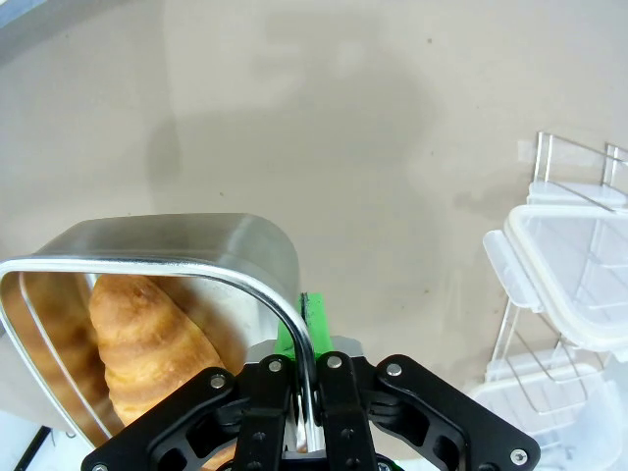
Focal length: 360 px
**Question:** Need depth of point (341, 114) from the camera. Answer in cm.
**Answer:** It's roughly 24.1 centimeters from the lens.

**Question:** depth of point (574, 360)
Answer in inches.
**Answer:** 13.1 inches, roughly.

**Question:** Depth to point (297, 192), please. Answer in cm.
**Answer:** Maybe 26.4 centimeters.

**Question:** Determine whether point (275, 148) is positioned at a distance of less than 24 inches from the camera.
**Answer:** yep

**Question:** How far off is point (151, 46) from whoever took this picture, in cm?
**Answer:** 22.1 centimeters, roughly.

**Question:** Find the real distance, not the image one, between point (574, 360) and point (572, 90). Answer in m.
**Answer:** Around 0.304 meters.

